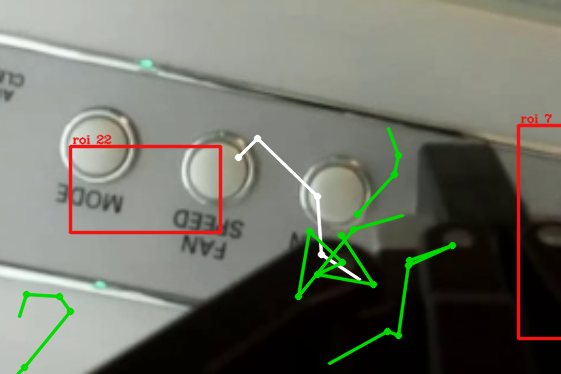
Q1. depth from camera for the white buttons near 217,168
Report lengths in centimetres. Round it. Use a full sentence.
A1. The white buttons near 217,168 is at a depth of 18 cm.

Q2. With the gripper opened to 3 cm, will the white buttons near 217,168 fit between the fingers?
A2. Yes.

